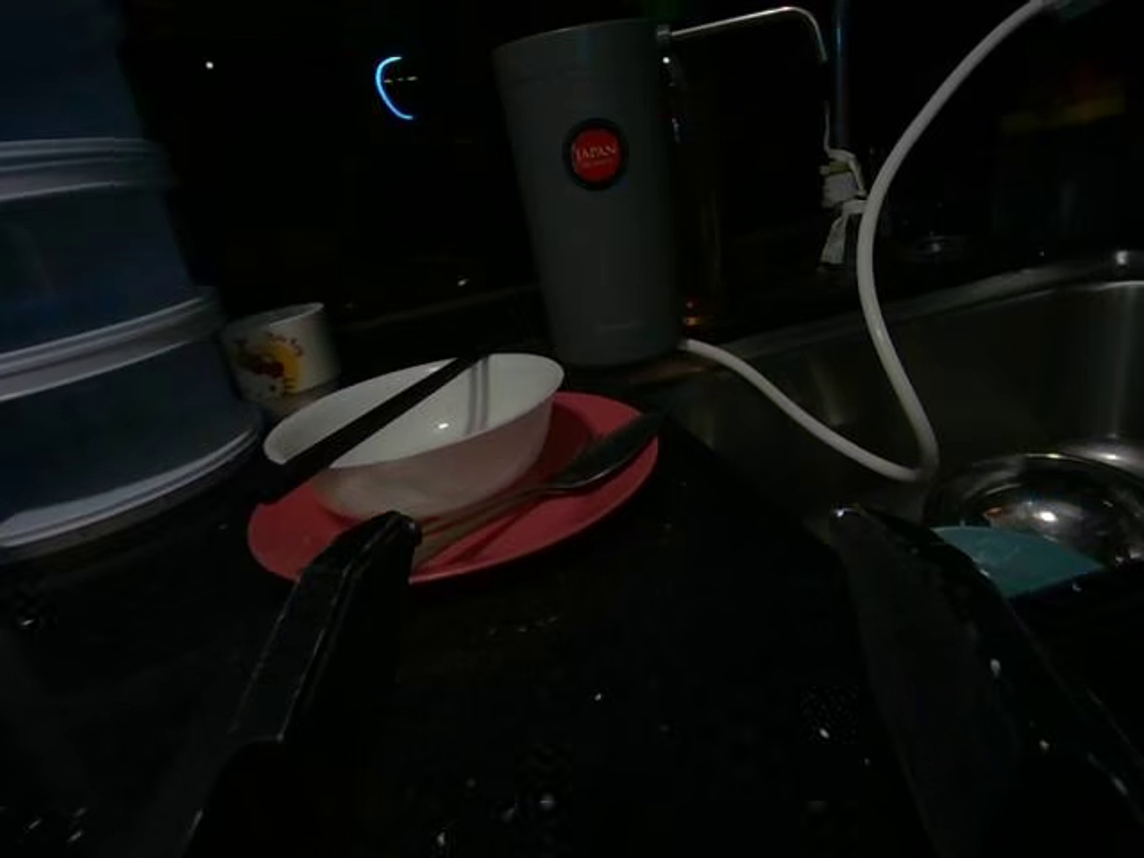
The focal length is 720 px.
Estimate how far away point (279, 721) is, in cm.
6.5
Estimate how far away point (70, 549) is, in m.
0.415
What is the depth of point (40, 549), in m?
0.414
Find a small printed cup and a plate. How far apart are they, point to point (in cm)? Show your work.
Small printed cup: at (279, 349), depth: about 54.9 cm
Plate: at (288, 535), depth: about 35.2 cm
Offset across the image: about 14.2 cm
Depth offset = 54.9 - 35.2 = 19.7 cm
Total distance = sqrt(offset across the image^2 + depth offset^2) = sqrt(14.2^2 + 19.7^2) = 24.3 cm
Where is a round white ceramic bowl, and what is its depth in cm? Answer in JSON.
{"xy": [471, 438], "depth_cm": 31.8}
